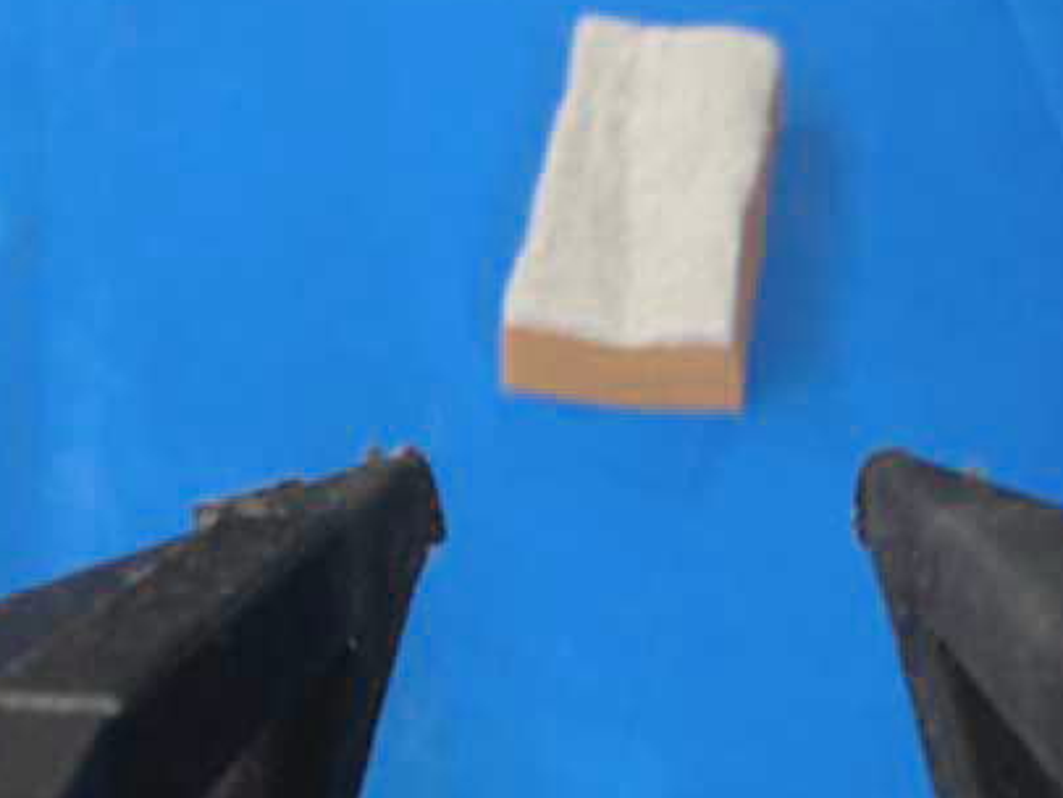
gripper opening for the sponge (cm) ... 5.8
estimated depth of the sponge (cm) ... 41.4
